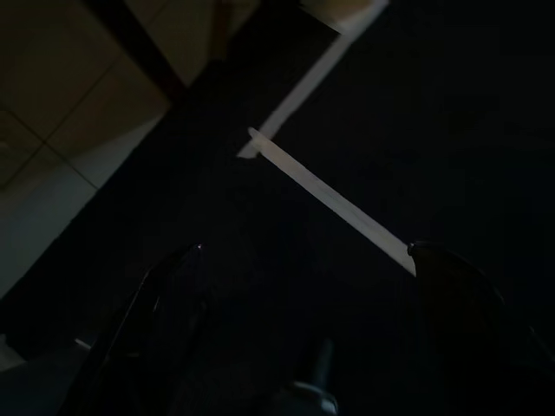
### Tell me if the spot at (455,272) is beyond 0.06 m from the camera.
Yes.

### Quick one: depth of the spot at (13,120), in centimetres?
Approximately 81.1 cm.

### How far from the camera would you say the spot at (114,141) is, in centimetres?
Approximately 76.8 cm.

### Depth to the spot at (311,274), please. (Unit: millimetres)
Approximately 670 mm.

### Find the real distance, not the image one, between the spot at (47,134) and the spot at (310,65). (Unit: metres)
Approximately 0.611 m.

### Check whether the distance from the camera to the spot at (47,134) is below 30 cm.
No.

